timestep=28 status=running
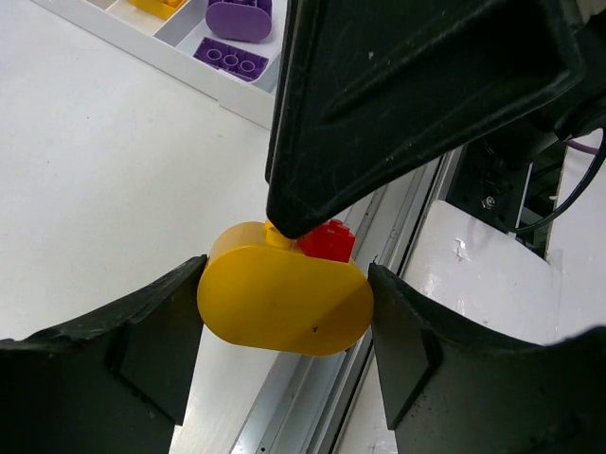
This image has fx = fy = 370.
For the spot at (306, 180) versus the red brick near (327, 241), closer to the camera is the spot at (306, 180).
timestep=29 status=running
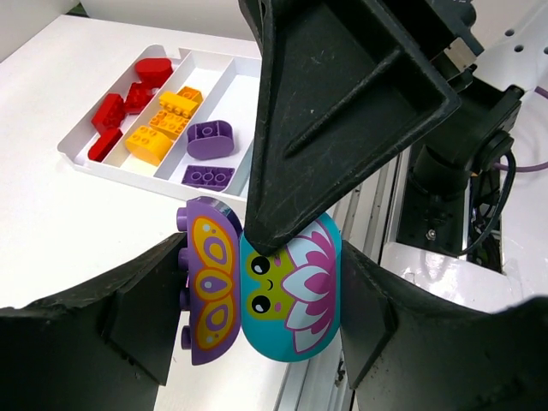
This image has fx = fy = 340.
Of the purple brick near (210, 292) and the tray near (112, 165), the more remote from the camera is the tray.
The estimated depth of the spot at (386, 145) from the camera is 0.11 m.
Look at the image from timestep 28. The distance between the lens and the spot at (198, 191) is 0.31 m.
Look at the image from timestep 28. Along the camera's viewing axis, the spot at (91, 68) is 0.34 m out.
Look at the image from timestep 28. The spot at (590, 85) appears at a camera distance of 0.26 m.
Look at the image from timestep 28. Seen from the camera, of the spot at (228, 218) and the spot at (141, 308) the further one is the spot at (228, 218).
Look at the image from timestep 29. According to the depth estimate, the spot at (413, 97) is 0.10 m from the camera.
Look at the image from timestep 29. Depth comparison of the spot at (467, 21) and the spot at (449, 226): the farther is the spot at (449, 226).
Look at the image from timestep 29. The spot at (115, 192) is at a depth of 0.45 m.
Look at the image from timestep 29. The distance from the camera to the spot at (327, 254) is 0.12 m.
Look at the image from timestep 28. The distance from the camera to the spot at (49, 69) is 0.33 m.
